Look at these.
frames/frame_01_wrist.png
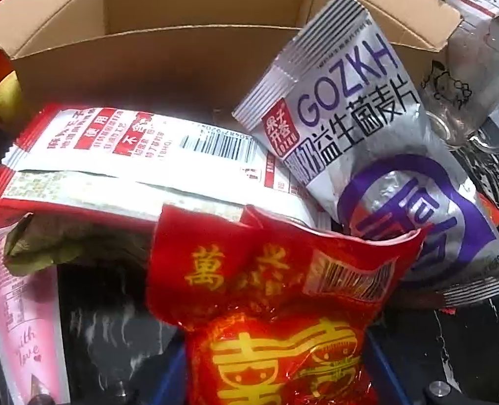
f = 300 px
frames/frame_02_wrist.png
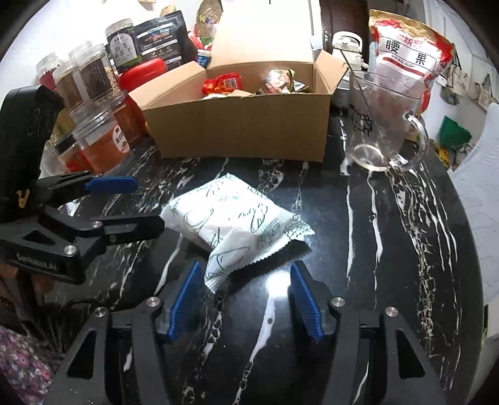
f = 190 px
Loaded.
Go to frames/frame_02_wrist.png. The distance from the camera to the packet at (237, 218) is 0.127 meters.
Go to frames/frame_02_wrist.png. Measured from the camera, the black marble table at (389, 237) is 0.143 meters away.
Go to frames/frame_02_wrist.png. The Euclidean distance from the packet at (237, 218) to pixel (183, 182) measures 0.129 meters.
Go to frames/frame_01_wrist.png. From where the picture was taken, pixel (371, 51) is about 0.080 meters away.
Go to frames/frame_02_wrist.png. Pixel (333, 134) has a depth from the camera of 0.253 meters.
